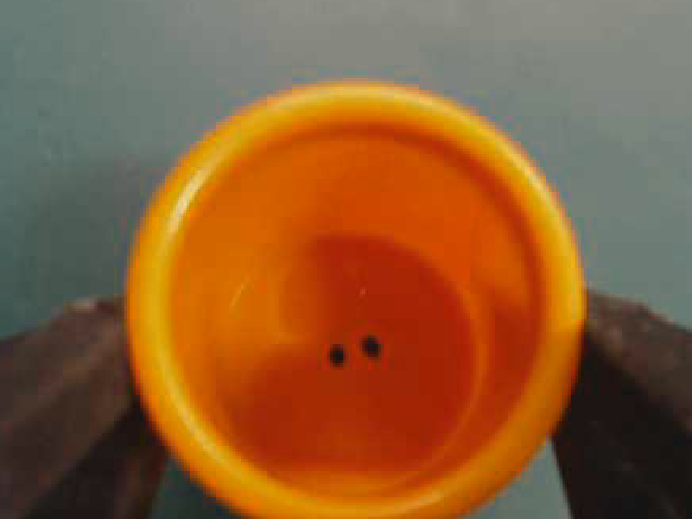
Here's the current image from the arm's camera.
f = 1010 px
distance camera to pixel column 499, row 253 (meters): 0.14
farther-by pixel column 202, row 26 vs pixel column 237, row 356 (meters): 0.03
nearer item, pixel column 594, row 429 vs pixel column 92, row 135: pixel column 594, row 429
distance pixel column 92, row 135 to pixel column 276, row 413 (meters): 0.06
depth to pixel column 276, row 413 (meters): 0.16
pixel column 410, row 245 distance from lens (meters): 0.16
